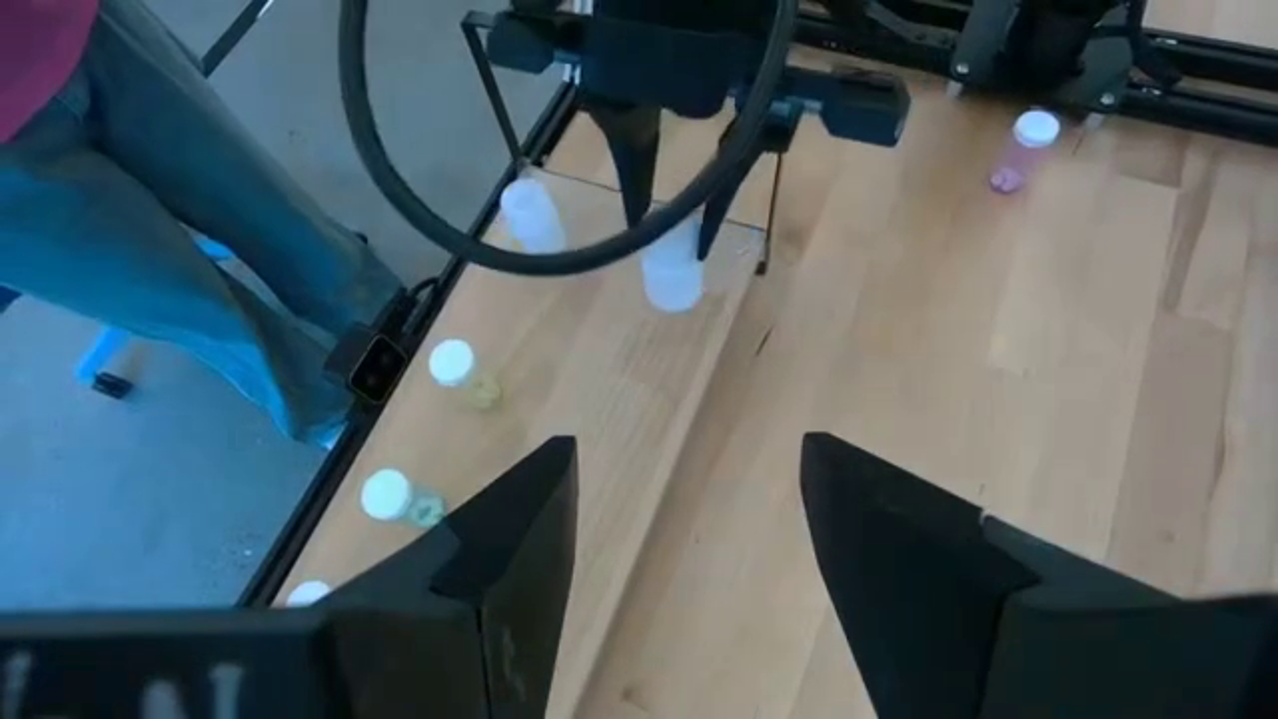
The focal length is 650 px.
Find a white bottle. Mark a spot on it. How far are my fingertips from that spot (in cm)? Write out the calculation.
Where the fingertips would meet: at (699, 470), depth: about 10.9 cm
White bottle: at (671, 266), depth: about 33.9 cm
Forward = object depth - fingertip depth = 33.9 - 10.9 = 23.0 cm
Right of the fingertips: about 0.8 cm
Down from the fingertips: about -6.7 cm
Distance = sqrt(forward^2 + right^2 + down^2) = sqrt(23.0^2 + 0.8^2 + (-6.7)^2) = 24.0 cm
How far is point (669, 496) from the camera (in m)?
0.437
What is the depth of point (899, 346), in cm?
45.7
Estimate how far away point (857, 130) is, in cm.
26.2
